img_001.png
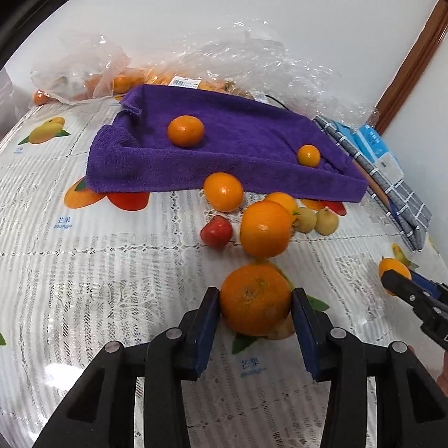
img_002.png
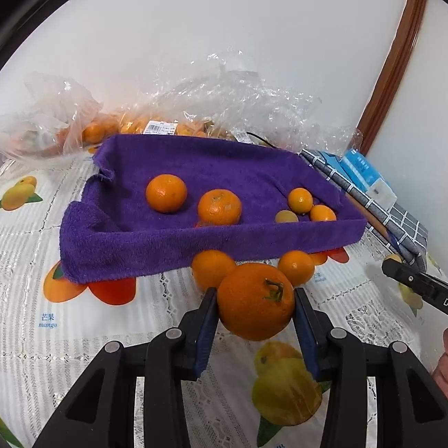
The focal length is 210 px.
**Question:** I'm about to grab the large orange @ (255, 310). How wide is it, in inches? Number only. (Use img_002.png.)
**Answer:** 1.6

